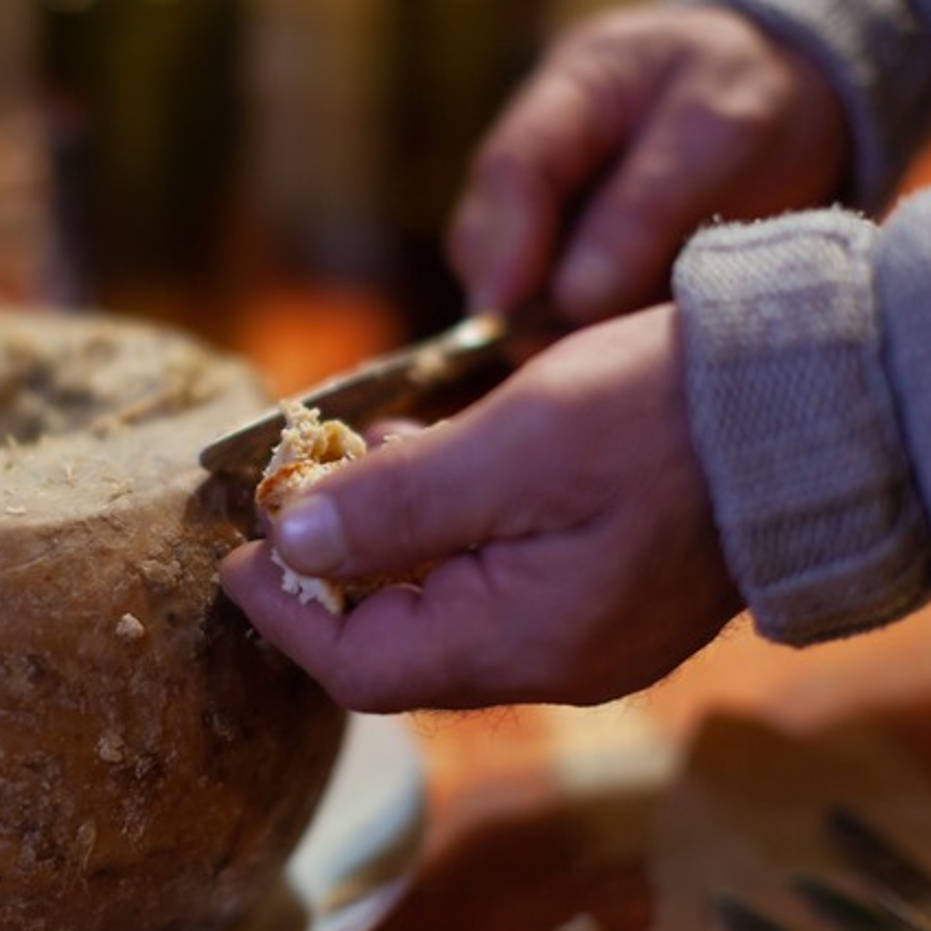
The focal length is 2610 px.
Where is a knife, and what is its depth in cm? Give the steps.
Pixel: (371, 391)
Endpoints: (202, 463), (520, 325)
Apparent size = sqrt((520 - 202)^2 + (463 - 325)^2) = 347 px
Real size ≈ 9.5 cm
Distance from the camera = focal length * real size / apparent size = 2610 * 9.5 / 347 = 71.5 cm
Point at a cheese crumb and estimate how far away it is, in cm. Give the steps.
Pixel: (301, 472)
Endpoints: (305, 406), (305, 601)
Apparent size = 601 - 406 = 195 px
Real size ≈ 4.7 cm
Distance from the camera = focal length * real size / apparent size = 2610 * 4.7 / 195 = 62.9 cm
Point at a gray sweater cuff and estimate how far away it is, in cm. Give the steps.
Pixel: (800, 426)
Endpoints: (756, 224), (848, 631)
Apparent size = sqrt((848 - 756)^2 + (631 - 224)^2) = 417 px
Real size ≈ 9.5 cm
Distance from the camera = focal length * real size / apparent size = 2610 * 9.5 / 417 = 59.5 cm
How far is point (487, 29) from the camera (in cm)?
105.6
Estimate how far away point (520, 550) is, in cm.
59.7
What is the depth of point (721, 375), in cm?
58.8
